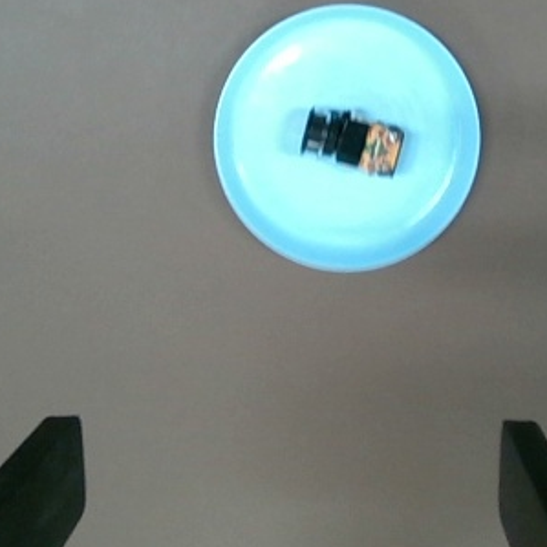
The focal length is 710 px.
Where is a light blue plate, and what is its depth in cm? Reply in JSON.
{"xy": [333, 218], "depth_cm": 52.0}
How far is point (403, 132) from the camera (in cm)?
50.4
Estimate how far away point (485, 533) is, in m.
0.56
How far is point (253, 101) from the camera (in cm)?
50.0
